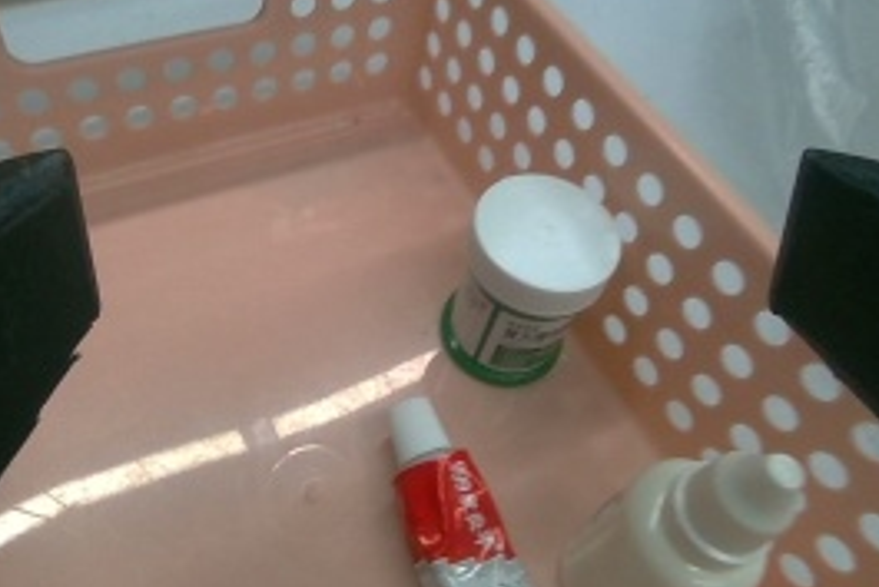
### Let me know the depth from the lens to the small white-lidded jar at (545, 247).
Approximately 7.3 inches

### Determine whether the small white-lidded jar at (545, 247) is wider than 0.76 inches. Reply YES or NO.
YES

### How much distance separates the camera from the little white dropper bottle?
Approximately 5.7 inches

